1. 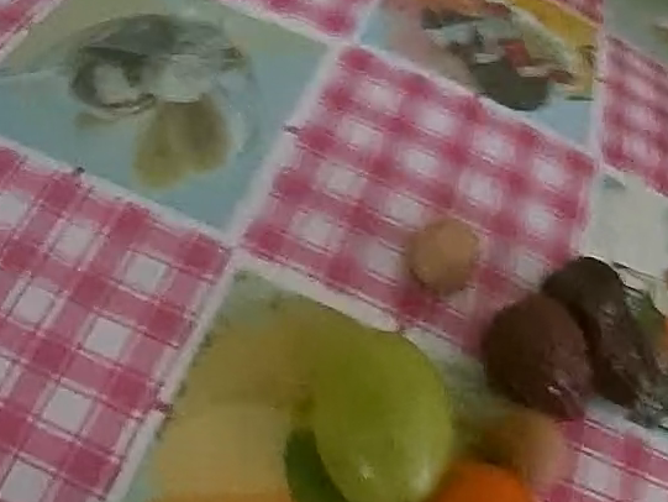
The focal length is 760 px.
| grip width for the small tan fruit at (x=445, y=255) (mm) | 29 |
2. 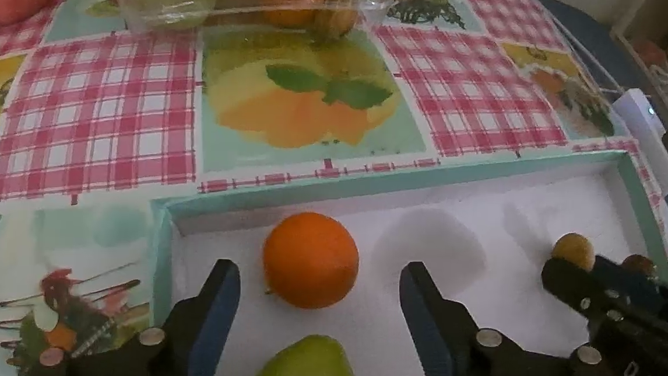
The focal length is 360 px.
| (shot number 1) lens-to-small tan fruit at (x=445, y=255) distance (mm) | 251 |
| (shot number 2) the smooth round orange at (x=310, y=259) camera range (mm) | 119 |
